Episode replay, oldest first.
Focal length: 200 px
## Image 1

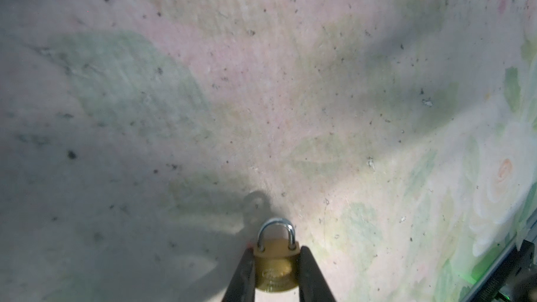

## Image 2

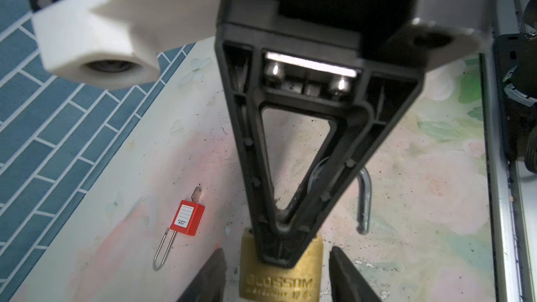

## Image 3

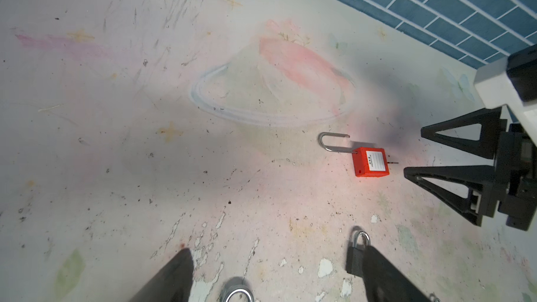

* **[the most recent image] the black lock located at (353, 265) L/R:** right
